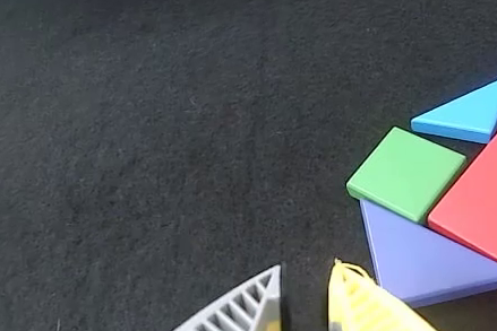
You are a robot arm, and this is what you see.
Q: Tell me the width of the green square located at 408,172 in the real world.
1) 0.068 metres
2) 0.034 metres
A: 2) 0.034 metres
Q: Any idea how far the small blue triangle located at 471,118 is from the green square located at 408,172?
1) 0.070 metres
2) 0.021 metres
3) 0.038 metres
4) 0.011 metres
A: 3) 0.038 metres
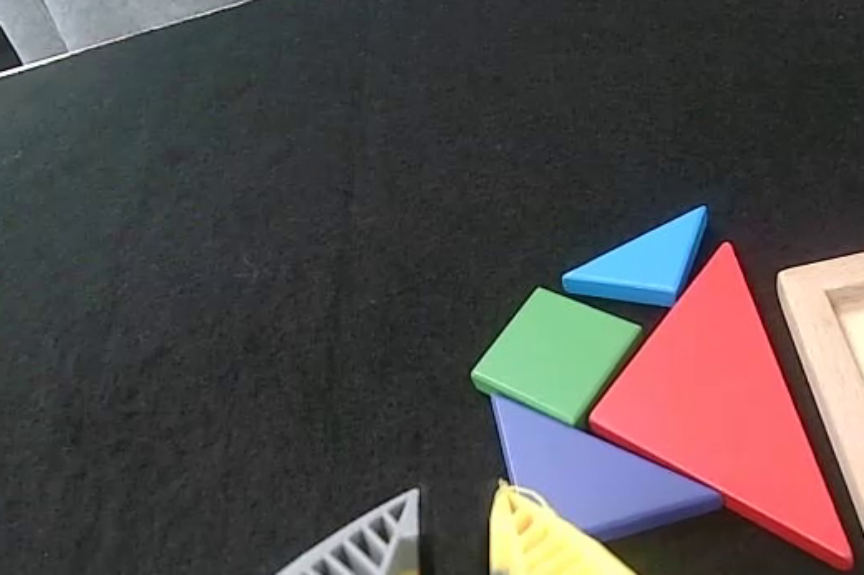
Q: Any idea how far the green square located at 561,348 is from the red triangle located at 702,405?
1) 0.015 metres
2) 0.025 metres
3) 0.040 metres
A: 3) 0.040 metres
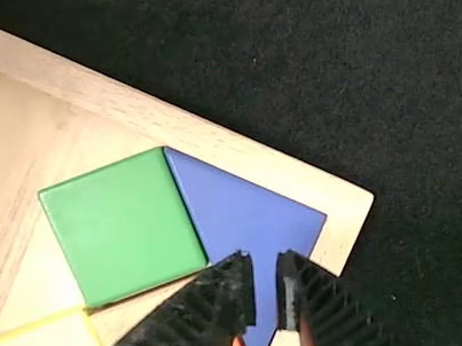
Q: Any idea how far the dark blue triangle located at 236,214 is from the green square located at 119,218?
1) 0.063 metres
2) 0.032 metres
A: 2) 0.032 metres
